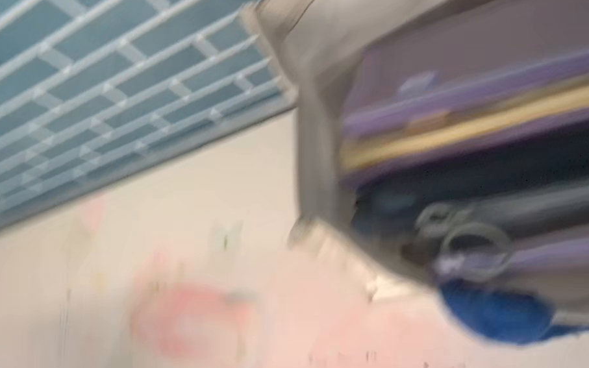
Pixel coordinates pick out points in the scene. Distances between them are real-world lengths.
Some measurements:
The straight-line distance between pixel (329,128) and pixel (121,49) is twenty-four centimetres.
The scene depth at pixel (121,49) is forty centimetres.
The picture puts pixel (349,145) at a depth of twenty-six centimetres.
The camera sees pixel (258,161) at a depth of fifty-one centimetres.
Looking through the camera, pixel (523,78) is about twenty-two centimetres away.
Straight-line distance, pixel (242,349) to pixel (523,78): thirty-five centimetres.
